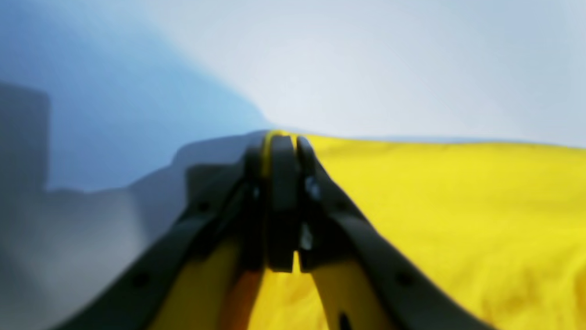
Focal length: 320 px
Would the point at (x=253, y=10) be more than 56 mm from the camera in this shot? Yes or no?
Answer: yes
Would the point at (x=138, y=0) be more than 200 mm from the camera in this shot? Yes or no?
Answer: no
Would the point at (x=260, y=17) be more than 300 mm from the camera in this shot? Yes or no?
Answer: no
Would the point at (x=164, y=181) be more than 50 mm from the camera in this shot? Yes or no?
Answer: yes
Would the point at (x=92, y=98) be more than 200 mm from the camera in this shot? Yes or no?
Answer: no
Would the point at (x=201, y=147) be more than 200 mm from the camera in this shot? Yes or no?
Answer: no
